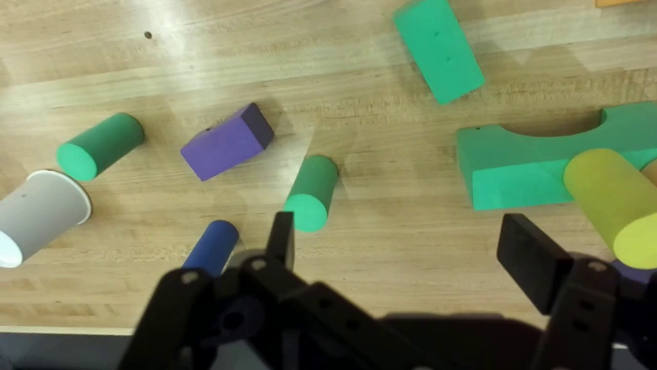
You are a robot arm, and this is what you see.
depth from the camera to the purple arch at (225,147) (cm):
33.8
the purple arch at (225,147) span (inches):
3.3
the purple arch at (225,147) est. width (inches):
1.5
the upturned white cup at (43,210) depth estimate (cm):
40.6
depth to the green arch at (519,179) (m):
0.275
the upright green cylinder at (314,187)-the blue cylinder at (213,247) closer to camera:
upright green cylinder
